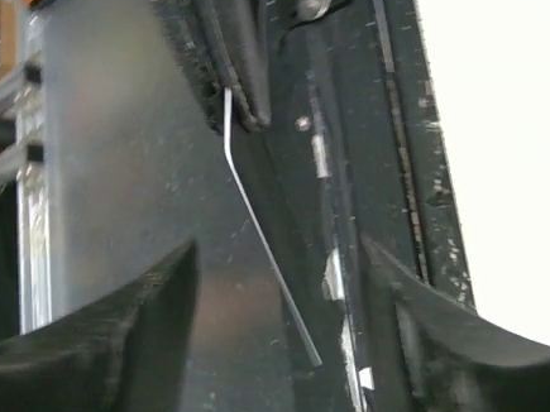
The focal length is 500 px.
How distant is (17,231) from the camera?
73.3cm

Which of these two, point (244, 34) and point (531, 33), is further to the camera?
point (531, 33)

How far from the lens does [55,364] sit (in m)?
0.066

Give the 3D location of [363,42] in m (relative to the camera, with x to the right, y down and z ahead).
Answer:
(0.070, -0.129, 0.382)

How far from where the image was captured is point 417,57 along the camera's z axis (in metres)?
0.354

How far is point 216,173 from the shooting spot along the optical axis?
47.4cm

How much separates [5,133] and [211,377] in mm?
541

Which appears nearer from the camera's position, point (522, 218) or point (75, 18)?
point (522, 218)

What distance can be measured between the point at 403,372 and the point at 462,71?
0.288 metres

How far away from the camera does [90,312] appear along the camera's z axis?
0.095 metres

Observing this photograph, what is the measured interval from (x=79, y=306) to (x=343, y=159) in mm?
405

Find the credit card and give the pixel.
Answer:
(271, 240)

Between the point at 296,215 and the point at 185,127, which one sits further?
the point at 185,127

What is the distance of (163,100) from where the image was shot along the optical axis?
0.534m

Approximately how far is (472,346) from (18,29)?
35.37 inches

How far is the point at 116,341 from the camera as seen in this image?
0.281 feet

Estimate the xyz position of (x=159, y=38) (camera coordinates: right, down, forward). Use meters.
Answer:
(-0.126, -0.184, 0.544)

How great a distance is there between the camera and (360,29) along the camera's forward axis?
0.384 metres
